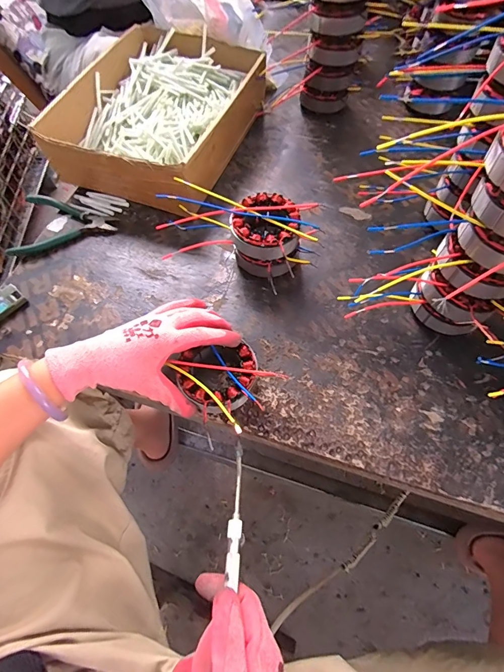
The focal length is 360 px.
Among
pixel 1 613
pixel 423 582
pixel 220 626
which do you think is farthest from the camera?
pixel 423 582

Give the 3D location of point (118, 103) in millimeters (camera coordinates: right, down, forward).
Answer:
(-216, -377, 588)

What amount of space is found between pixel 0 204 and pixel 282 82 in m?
0.879

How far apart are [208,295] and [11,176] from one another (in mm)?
1012

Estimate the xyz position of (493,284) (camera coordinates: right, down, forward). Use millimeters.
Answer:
(238, -50, 357)

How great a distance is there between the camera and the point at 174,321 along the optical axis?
14.84 inches

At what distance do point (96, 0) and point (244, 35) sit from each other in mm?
387

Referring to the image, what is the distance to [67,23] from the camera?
0.791m

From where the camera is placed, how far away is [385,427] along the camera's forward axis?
0.395m

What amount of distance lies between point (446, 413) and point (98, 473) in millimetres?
399

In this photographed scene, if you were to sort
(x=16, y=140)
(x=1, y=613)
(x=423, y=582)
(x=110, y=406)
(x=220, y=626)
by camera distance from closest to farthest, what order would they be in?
(x=220, y=626) < (x=1, y=613) < (x=110, y=406) < (x=423, y=582) < (x=16, y=140)

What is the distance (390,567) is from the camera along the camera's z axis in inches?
31.28

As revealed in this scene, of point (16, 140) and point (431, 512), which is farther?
point (16, 140)

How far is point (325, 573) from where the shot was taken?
780 millimetres

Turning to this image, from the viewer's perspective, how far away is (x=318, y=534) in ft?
2.713

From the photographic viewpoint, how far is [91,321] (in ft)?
1.524

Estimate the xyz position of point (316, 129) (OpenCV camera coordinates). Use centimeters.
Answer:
(11.3, -36.3, 63.8)

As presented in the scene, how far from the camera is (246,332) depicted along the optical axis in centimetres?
45.0

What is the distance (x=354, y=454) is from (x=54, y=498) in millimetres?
316

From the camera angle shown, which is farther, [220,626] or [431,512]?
[431,512]

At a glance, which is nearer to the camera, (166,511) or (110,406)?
(110,406)

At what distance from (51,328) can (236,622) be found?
0.379 m

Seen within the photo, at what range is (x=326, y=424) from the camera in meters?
0.397
